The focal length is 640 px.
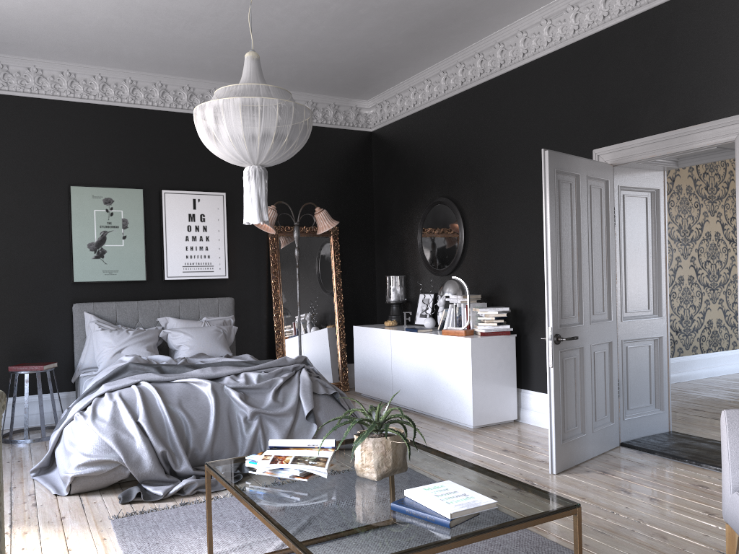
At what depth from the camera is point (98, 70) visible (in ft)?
23.3

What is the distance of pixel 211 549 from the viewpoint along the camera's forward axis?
10.6 feet

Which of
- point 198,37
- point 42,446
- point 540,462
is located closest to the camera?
point 540,462

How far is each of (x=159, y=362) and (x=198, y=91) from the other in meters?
3.41

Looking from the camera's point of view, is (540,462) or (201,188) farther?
(201,188)

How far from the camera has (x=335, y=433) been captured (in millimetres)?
5332

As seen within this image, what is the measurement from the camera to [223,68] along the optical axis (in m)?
7.27

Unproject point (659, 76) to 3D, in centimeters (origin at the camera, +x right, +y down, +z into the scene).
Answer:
(225, -166, 496)

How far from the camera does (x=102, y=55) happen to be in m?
6.73

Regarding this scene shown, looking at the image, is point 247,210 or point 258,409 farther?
point 258,409

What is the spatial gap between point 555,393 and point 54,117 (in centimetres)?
593

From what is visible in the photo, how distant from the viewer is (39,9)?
18.4 ft

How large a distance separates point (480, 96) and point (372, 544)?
222 inches

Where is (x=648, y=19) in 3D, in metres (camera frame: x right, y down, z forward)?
(2.19, -2.12, 5.03)

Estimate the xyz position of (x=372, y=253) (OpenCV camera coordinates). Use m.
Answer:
(0.05, -0.50, 8.91)

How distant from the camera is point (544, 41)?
19.4 feet

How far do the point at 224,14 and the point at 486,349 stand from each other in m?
3.94

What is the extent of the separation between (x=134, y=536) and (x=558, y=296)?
3234mm

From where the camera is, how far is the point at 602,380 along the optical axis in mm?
5225

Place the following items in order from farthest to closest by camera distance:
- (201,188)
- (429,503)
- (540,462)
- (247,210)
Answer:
(201,188) > (540,462) > (247,210) > (429,503)

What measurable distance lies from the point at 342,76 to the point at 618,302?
167 inches

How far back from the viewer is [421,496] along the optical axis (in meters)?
2.47

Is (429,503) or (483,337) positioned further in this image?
(483,337)
